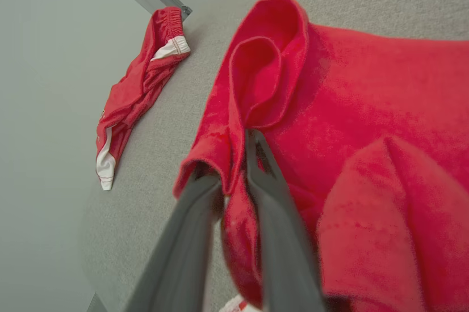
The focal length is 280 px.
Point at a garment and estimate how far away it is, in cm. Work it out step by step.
Location: (164, 49)
Edges: (96, 167), (180, 16)
Apparent size = √((180 − 96)² + (167 − 16)²) = 173 px
True size ≈ 23.8 cm
Distance from the camera = focal length × true size / apparent size = 280 × 23.8 / 173 = 38.5 cm
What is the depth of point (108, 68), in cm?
82.8
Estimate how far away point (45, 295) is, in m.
0.75
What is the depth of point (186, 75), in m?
0.38
